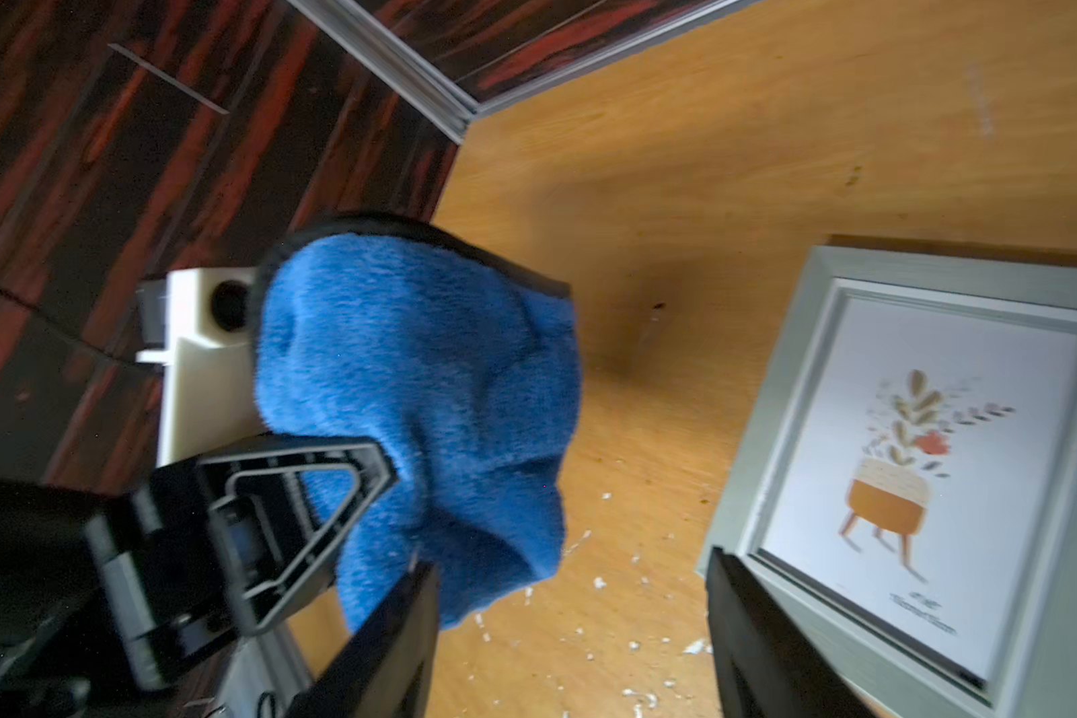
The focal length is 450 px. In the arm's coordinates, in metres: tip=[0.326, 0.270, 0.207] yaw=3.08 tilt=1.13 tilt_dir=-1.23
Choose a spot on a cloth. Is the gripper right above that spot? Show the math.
Cloth: at (417, 359)
Spot straight below the gripper: (804, 598)
Offset right in the picture ≈ -0.051 m
Offset up in the picture ≈ 0.062 m
Picture right, in the arm's axes = (cos(yaw), sin(yaw)) = (cos(3.08), sin(3.08)) = (-0.998, 0.062)
Picture up, in the arm's axes = (-sin(yaw), cos(yaw)) = (-0.062, -0.998)
Move = offset right × picture right + offset up × picture up = -0.051 × (-0.998, 0.062) + 0.062 × (-0.062, -0.998) = (0.047, -0.065) m
Goal = tip + move = (0.326, 0.270) + (0.047, -0.065) = (0.373, 0.205) m
Distance to move = √(0.047² + (-0.065)²) = 0.080 m
Lined up (within 0.02 m)? 0.080 ≥ 0.02, so no
